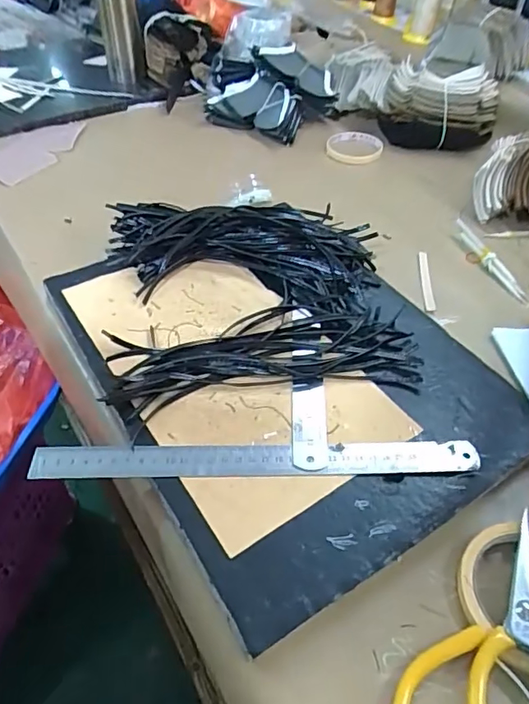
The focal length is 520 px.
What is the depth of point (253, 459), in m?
0.381
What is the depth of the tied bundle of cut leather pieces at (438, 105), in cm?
80.2
